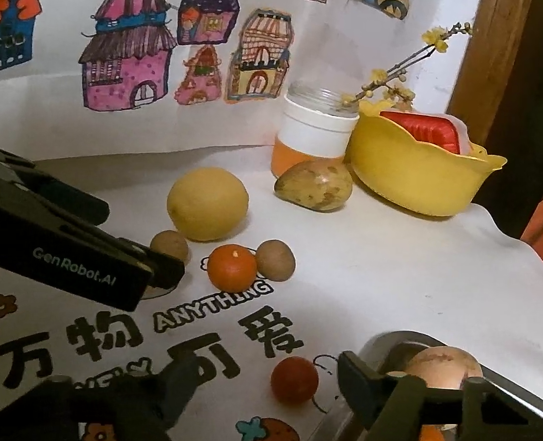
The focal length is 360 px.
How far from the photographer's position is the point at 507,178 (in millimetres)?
632

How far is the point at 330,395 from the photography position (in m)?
0.177

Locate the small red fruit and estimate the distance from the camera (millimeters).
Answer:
(294, 380), 163 millimeters

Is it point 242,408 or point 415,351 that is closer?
point 242,408

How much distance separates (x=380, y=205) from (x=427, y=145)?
10.3cm

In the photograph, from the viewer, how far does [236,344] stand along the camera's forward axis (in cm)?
19.6

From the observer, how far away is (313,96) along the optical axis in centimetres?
37.6

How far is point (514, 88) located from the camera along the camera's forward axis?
456mm

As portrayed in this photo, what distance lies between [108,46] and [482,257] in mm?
432

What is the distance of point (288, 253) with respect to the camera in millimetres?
248

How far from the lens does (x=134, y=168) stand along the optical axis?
1.050ft

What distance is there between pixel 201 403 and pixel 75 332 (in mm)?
82

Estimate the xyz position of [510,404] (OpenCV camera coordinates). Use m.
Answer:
(0.057, 0.041, 0.064)

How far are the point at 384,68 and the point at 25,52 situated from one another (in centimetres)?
44.5

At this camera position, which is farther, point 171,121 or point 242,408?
point 171,121

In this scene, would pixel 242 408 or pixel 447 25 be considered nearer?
pixel 242 408

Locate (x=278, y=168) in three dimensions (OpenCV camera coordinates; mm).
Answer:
(7, -58, 403)

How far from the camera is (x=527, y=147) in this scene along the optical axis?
58.4cm
